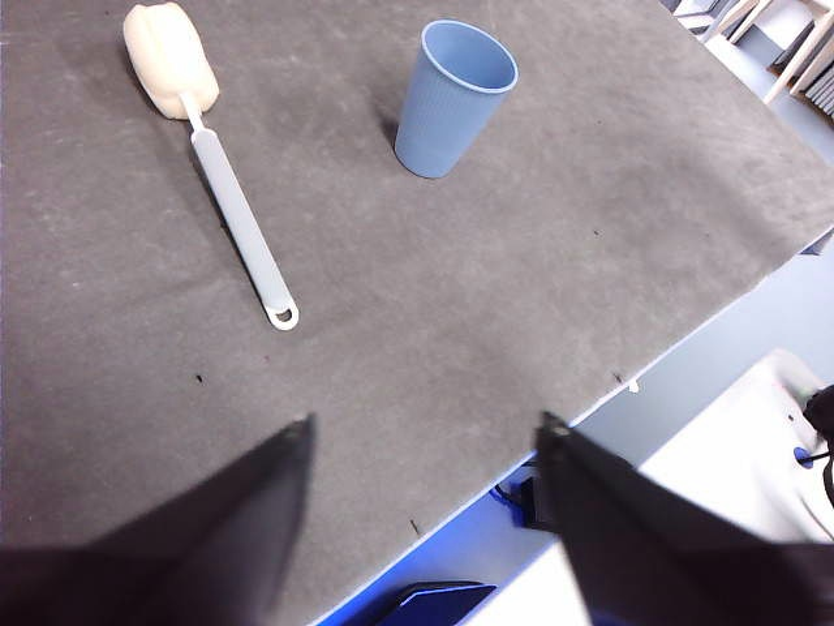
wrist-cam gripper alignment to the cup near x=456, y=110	2 cm right, 6 cm up
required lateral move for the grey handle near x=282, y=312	left
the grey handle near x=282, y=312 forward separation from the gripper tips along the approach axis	26 cm
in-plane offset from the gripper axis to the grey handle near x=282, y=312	10 cm left, 7 cm down
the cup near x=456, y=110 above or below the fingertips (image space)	above
